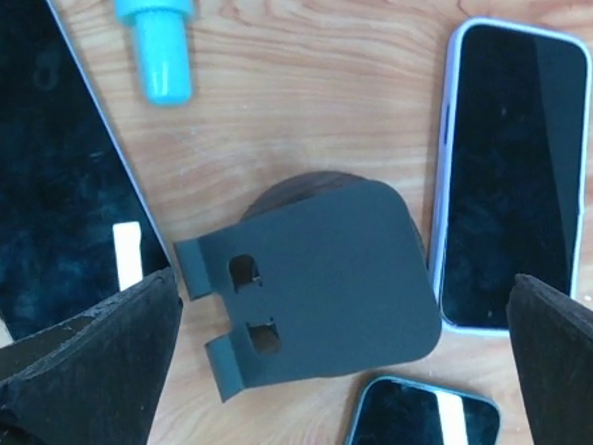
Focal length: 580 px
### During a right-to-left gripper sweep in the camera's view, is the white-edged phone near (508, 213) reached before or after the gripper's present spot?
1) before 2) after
1) before

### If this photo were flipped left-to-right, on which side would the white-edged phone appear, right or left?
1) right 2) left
2) left

